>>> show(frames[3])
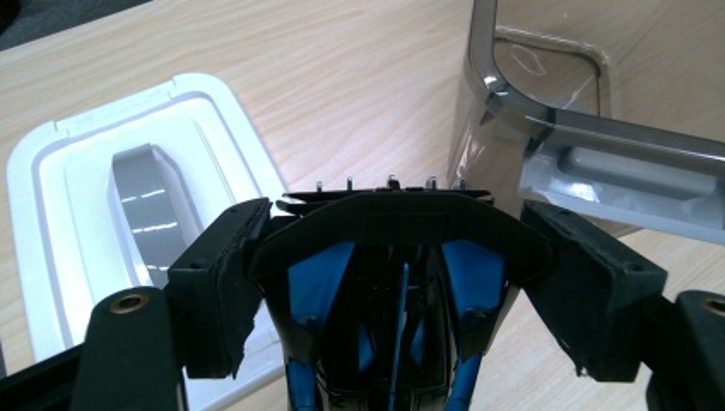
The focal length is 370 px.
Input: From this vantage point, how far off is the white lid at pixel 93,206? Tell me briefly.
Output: Roughly 26.0 centimetres.
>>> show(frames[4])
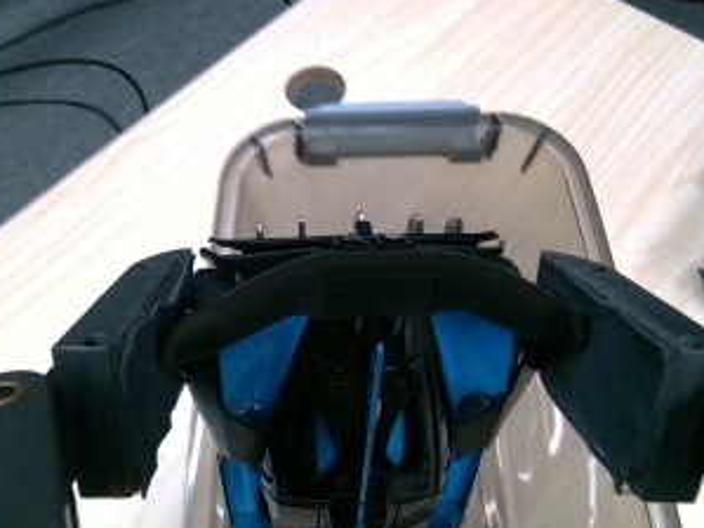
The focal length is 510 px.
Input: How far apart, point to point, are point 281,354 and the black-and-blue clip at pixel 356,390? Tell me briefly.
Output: Estimated: 1.6 centimetres.
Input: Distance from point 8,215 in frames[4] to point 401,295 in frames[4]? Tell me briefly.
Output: Roughly 125.7 centimetres in a straight line.
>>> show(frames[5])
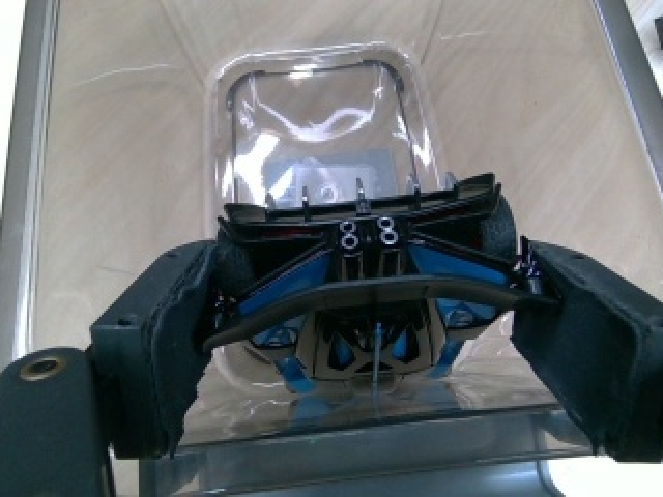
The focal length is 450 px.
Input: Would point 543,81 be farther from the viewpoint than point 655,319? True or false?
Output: True.
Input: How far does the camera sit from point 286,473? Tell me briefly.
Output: 7.8 centimetres, roughly.
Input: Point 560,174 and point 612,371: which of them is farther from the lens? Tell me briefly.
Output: Farther: point 560,174
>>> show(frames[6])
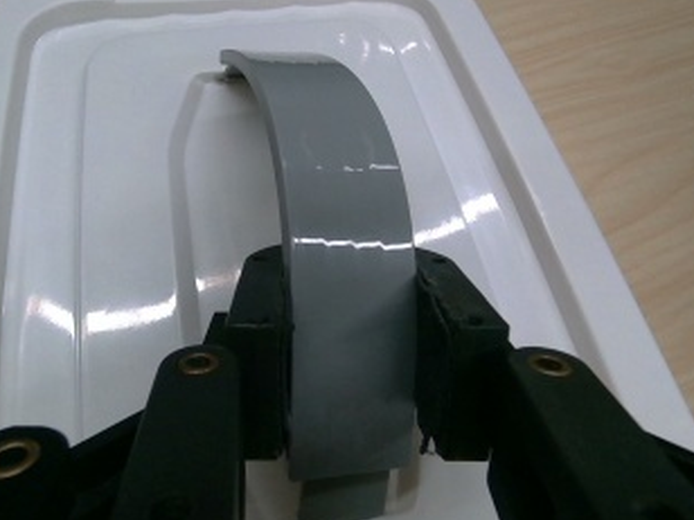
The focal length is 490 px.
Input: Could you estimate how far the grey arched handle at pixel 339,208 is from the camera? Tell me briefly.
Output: Roughly 9.3 centimetres.
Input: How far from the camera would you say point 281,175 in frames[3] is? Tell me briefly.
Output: Point 281,175 in frames[3] sits about 27.4 centimetres away.
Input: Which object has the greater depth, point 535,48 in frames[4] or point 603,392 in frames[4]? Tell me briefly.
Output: Point 535,48 in frames[4], by depth.
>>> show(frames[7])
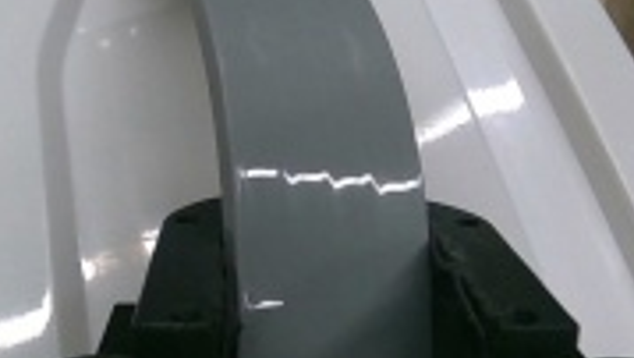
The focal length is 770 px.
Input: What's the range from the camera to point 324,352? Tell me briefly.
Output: The depth is 8.9 centimetres.
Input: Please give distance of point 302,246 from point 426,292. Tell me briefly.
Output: That's roughly 1.6 centimetres.
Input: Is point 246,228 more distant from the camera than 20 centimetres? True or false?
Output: False.
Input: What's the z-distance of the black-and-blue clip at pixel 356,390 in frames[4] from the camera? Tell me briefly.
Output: Looks like 9.2 centimetres.
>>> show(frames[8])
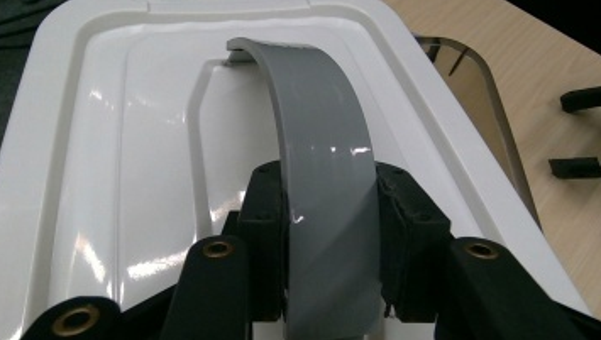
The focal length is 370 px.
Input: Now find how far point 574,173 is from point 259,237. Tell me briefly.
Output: Looks like 39.6 centimetres.
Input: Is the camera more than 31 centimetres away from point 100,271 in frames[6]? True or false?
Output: False.
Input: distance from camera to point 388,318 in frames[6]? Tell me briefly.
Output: Looks like 9.1 centimetres.
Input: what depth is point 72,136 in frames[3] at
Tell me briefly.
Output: Its depth is about 27.8 centimetres.
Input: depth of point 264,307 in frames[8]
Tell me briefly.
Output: That's 8.0 centimetres.
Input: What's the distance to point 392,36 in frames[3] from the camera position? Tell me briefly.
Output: That's 33.8 centimetres.
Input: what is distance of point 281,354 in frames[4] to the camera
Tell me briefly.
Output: The camera is 8.5 centimetres from point 281,354 in frames[4].
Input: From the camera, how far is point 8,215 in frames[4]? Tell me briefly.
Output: 106.9 centimetres or so.
